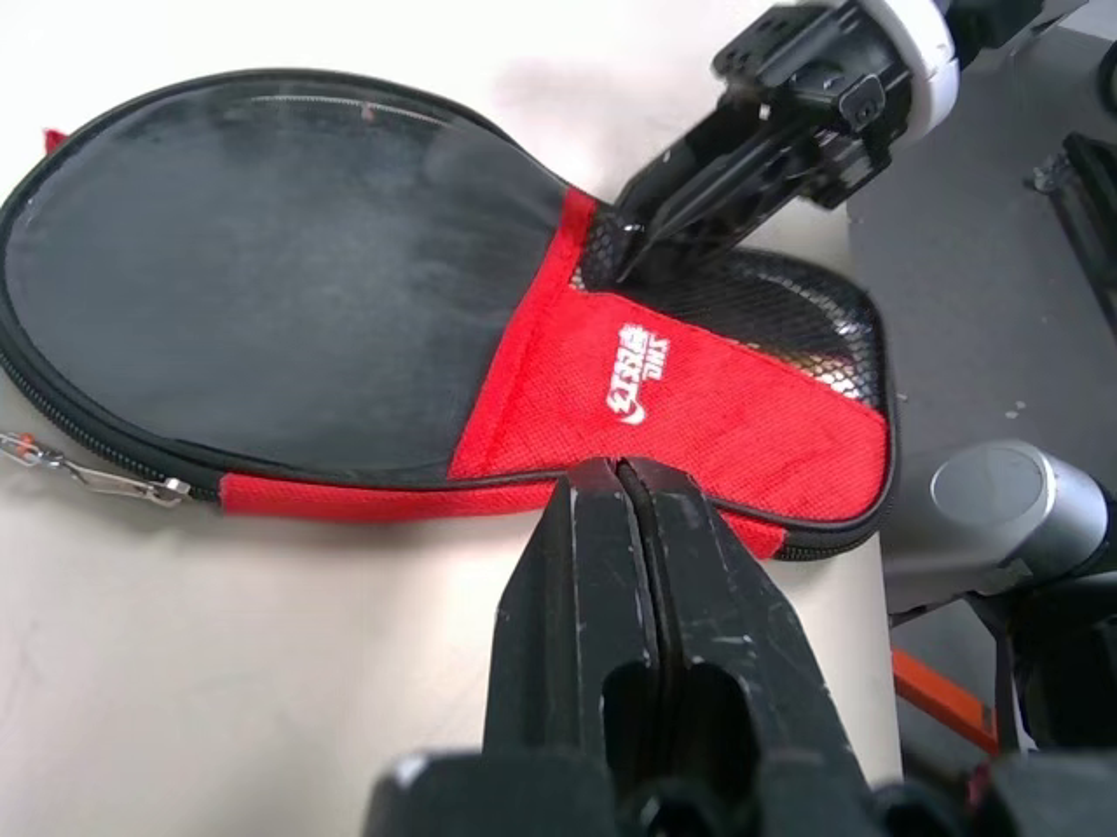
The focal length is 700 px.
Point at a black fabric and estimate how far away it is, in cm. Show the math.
Pixel: (276, 269)
Edges: (57, 161), (491, 358)
Span in the image = sqrt((491 - 57)**2 + (358 - 161)**2) = 477 px
Actual span ~ 14.4 cm
Depth = focal length * actual span / span in the image = 700 * 14.4 / 477 = 21.1 cm
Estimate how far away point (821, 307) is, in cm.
23.6
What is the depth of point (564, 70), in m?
0.335
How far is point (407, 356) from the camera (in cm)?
20.2
